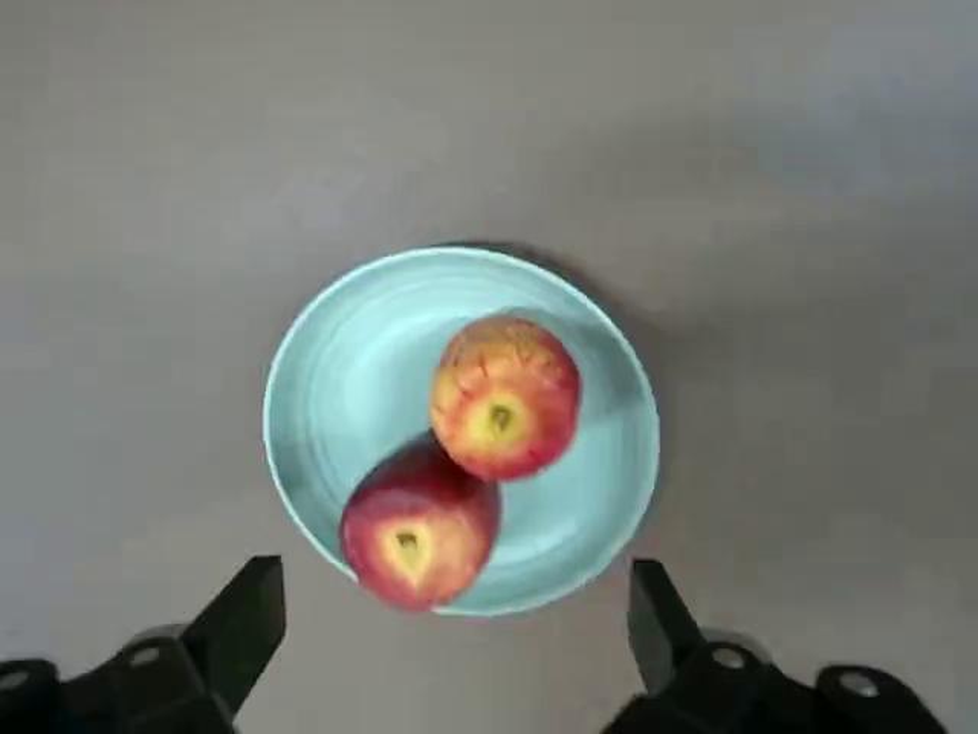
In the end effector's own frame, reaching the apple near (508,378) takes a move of 0.5 in right, 1.5 in up and 3.7 in forward.
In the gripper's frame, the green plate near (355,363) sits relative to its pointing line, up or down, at 1.5 in up.
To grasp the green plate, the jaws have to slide left.
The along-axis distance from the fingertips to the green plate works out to 6.2 in.
